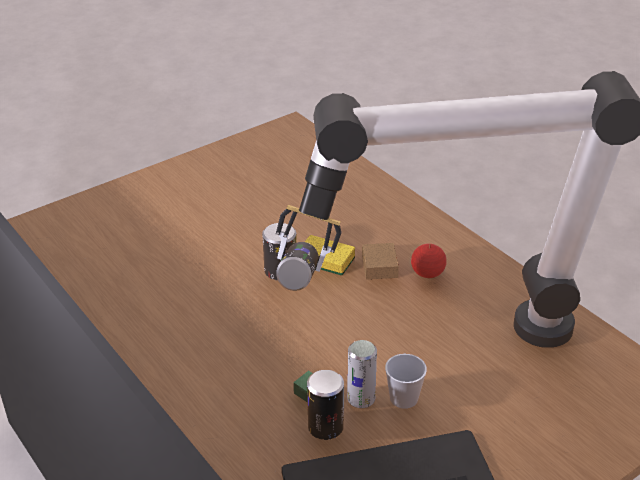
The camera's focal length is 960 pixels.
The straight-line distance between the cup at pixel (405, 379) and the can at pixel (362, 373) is 13 cm.
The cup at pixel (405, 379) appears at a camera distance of 185 cm.
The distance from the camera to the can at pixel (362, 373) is 176 cm.
